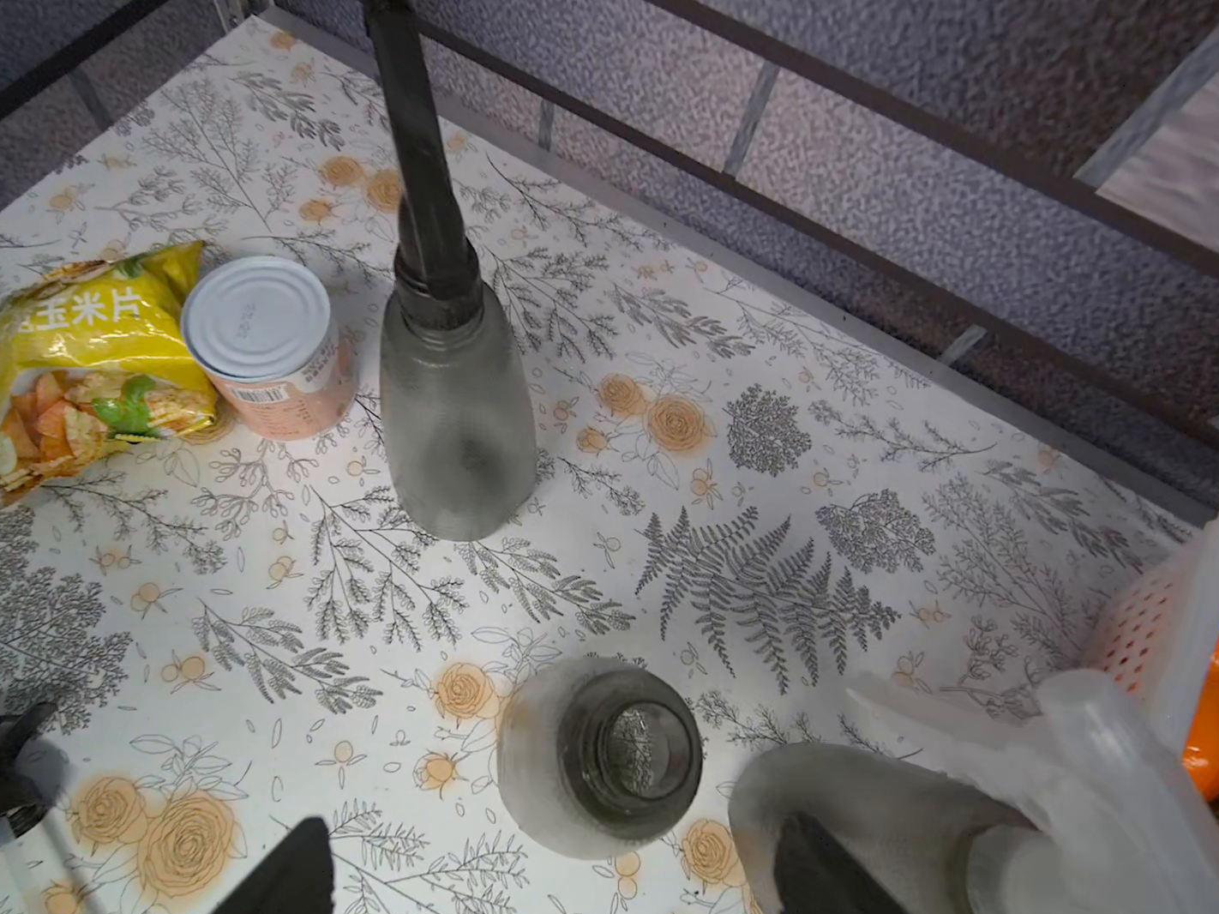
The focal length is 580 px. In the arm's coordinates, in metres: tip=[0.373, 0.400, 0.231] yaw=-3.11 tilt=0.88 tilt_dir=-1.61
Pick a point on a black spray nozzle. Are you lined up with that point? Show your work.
Black spray nozzle: pixel (435, 262)
Where the gripper would land, going straight down: (518, 811)
Error right in the image ~ -0.036 m
Error up in the image ~ 0.154 m
Image right, in the arm's axes = (cos(yaw), sin(yaw)) = (cos(-3.11), sin(-3.11)) = (-1.000, -0.032)
Image up, in the arm's axes = (-sin(yaw), cos(yaw)) = (0.032, -1.000)
Move = error right * image right + error up * image up = -0.036 * (-1.000, -0.032) + 0.154 * (0.032, -1.000) = (0.041, -0.153) m
New position = tip + move = (0.373, 0.400) + (0.041, -0.153) = (0.414, 0.247) m
Distance to move = sqrt(0.041**2 + (-0.153)**2) = 0.158 m
Lined up (within 0.02 m)? 0.158 >= 0.02, so no
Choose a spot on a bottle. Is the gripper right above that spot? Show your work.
Bottle: pixel (459, 426)
Where the gripper would land, going straight down: (518, 811)
Error right in the image ~ -0.033 m
Error up in the image ~ 0.142 m
Image right, in the arm's axes = (cos(yaw), sin(yaw)) = (cos(-3.11), sin(-3.11)) = (-1.000, -0.032)
Image up, in the arm's axes = (-sin(yaw), cos(yaw)) = (0.032, -1.000)
Move = error right * image right + error up * image up = -0.033 * (-1.000, -0.032) + 0.142 * (0.032, -1.000) = (0.038, -0.141) m
New position = tip + move = (0.373, 0.400) + (0.038, -0.141) = (0.411, 0.259) m
Distance to move = sqrt(0.038**2 + (-0.141)**2) = 0.146 m
Lined up (within 0.02 m)? 0.146 >= 0.02, so no
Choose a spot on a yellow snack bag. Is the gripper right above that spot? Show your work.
Yellow snack bag: pixel (99, 376)
Where the gripper would land, going straight down: (518, 811)
Error right in the image ~ -0.229 m
Error up in the image ~ 0.194 m
Image right, in the arm's axes = (cos(yaw), sin(yaw)) = (cos(-3.11), sin(-3.11)) = (-1.000, -0.032)
Image up, in the arm's axes = (-sin(yaw), cos(yaw)) = (0.032, -1.000)
Move = error right * image right + error up * image up = -0.229 * (-1.000, -0.032) + 0.194 * (0.032, -1.000) = (0.235, -0.187) m
New position = tip + move = (0.373, 0.400) + (0.235, -0.187) = (0.608, 0.213) m
Distance to move = sqrt(0.235**2 + (-0.187)**2) = 0.300 m
Lined up (within 0.02 m)? 0.300 >= 0.02, so no
